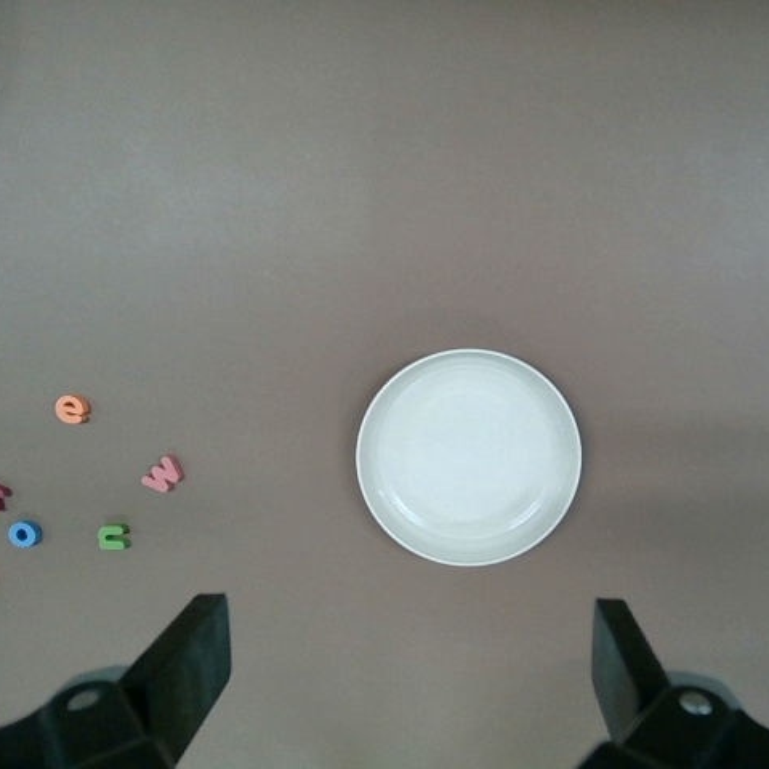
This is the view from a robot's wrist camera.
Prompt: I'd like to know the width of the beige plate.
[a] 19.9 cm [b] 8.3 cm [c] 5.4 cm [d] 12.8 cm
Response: a

